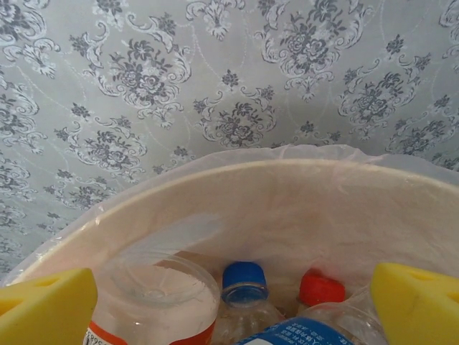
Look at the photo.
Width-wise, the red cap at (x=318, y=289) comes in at 18 millimeters.
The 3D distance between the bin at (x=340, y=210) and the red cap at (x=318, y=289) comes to 84 millimeters.
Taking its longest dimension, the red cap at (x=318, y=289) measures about 29 millimeters.
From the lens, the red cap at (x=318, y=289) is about 191 millimeters away.
